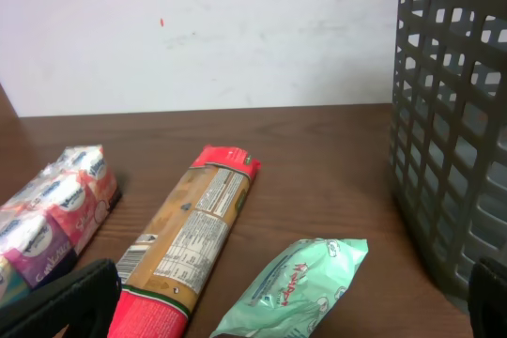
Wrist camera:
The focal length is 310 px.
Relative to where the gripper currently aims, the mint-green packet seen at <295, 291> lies two centimetres to the right and ten centimetres down.
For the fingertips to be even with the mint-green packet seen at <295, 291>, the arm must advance nine centimetres.
